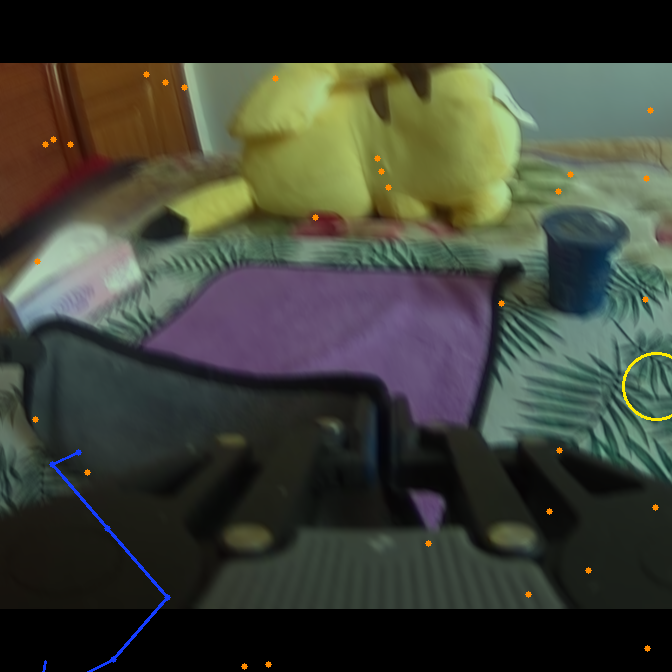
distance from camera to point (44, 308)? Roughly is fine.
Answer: Somewhere near 39 cm.
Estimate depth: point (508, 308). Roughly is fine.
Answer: It's 34 cm away.
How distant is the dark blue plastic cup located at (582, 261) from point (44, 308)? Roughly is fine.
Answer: Looks like 49 cm.
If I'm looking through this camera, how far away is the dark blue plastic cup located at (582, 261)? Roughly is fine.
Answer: 28 cm or so.
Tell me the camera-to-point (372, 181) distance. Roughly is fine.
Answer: 53 cm or so.
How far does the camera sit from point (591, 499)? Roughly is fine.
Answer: 6 cm, roughly.
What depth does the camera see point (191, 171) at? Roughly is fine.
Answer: About 88 cm from the camera.
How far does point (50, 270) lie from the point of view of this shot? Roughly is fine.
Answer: 40 cm, roughly.
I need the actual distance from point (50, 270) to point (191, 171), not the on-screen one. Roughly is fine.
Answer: About 55 cm, straight-line.
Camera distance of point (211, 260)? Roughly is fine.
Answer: I'd say 51 cm.
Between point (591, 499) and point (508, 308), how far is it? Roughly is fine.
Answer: Roughly 30 cm in a straight line.
